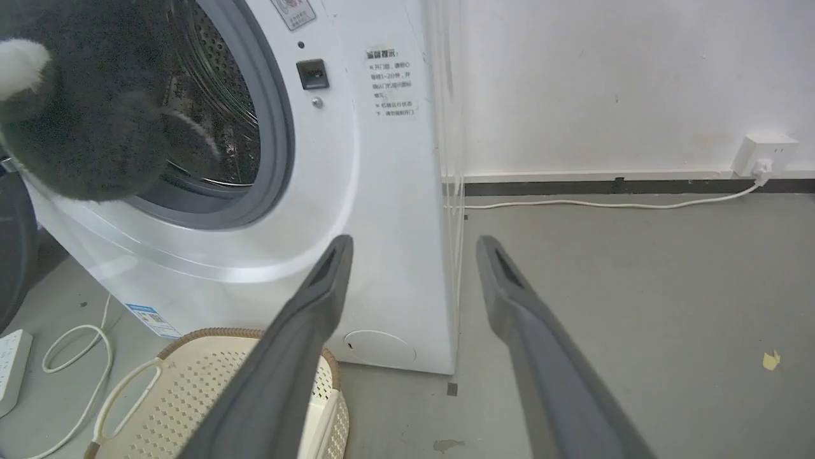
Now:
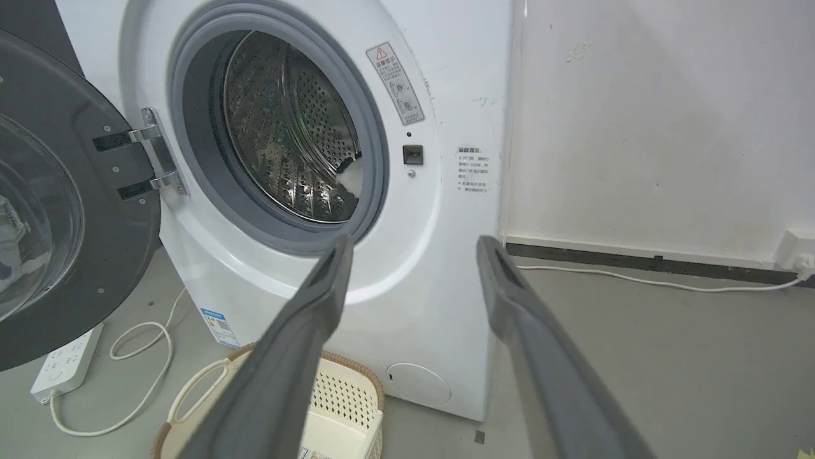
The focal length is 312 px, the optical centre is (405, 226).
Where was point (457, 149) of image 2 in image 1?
[365, 55]
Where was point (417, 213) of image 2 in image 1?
[337, 157]
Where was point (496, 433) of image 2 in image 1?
[470, 383]
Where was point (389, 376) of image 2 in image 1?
[348, 345]
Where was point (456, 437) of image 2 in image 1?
[426, 393]
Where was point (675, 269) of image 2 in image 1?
[636, 190]
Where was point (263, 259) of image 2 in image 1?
[174, 239]
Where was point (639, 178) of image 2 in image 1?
[597, 96]
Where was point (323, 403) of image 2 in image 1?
hidden
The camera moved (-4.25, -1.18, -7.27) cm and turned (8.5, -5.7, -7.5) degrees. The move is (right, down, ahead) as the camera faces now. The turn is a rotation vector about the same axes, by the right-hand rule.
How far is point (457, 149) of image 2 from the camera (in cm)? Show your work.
Same point in image 1: (365, 55)
Lens distortion: small
Without the rotation = (365, 55) rotated by (-8.5, 5.7, 7.5) degrees = (416, 110)
Shift in x = 416 − 457 = -41 px
Pixels from centre = 416 − 405 = 11 px
Depth = (focal length × move right − pixels from centre × move ahead) ÷ shift = (312 × (-4.25) − 11 × (-7.27)) ÷ (-41) = (-1326 − (-79.97)) ÷ (-41) = -1246.03 ÷ (-41) = 30.4 cm
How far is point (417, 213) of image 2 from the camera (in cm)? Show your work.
Same point in image 1: (337, 157)
Lens distortion: small
Without the rotation = (337, 157) rotated by (-8.5, 5.7, 7.5) degrees = (376, 199)
Shift in x = 376 − 417 = -41 px
Pixels from centre = 376 − 405 = -29 px
Depth = (focal length × move right − pixels from centre × move ahead) ÷ shift = (312 × (-4.25) − (-29) × (-7.27)) ÷ (-41) = (-1326 − 210.83) ÷ (-41) = -1536.83 ÷ (-41) = 37.5 cm
